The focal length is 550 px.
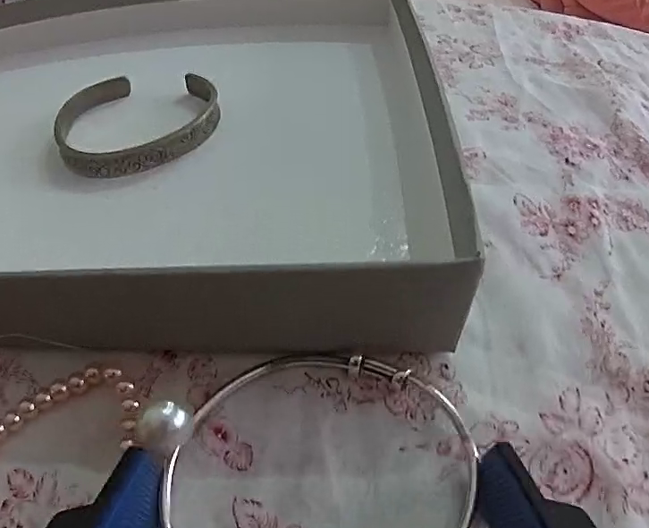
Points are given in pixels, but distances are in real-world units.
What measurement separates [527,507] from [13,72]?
0.306 meters

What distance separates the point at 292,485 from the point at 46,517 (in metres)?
0.060

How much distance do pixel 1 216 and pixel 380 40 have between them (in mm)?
187

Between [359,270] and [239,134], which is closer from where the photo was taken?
[359,270]

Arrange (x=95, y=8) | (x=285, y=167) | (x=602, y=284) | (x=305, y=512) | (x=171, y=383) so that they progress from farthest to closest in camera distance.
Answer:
(x=95, y=8)
(x=285, y=167)
(x=602, y=284)
(x=171, y=383)
(x=305, y=512)

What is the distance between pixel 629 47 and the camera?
0.950 feet

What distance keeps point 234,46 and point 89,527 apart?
23.1 cm

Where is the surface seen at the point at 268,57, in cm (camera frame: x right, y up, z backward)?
(-2.6, 9.7, -24.6)

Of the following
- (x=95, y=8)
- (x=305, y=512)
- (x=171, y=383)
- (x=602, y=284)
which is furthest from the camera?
(x=95, y=8)

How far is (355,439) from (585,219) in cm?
11.3

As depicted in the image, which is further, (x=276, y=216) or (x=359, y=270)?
(x=276, y=216)

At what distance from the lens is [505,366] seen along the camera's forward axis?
5.43 inches

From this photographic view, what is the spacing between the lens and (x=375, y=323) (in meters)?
0.128

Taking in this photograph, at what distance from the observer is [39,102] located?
0.230m

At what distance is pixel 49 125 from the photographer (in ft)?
0.710

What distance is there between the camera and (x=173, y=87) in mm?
230

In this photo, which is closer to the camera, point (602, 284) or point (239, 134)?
point (602, 284)

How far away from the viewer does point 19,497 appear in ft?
0.366

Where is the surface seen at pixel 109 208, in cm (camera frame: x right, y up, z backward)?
(-7.3, 2.0, -17.8)

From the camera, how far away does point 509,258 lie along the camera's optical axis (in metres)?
0.164

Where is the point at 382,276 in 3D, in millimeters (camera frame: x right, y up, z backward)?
(12, -3, -116)

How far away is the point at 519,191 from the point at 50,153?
0.595 feet

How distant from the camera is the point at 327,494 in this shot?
0.379ft
